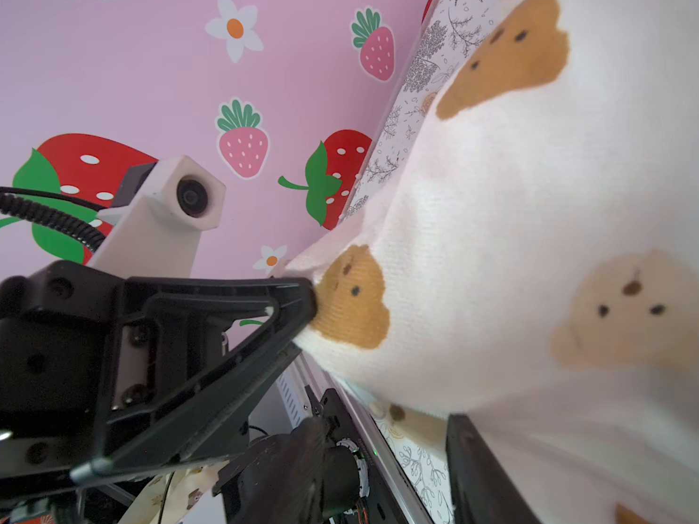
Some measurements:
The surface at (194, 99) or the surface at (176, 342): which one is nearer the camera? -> The surface at (176, 342).
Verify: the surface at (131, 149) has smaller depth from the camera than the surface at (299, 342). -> Nope.
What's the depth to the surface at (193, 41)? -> 0.389 m.
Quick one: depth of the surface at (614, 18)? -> 0.064 m.
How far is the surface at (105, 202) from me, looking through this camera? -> 0.418 m.
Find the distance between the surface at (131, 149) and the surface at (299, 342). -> 0.404 m.
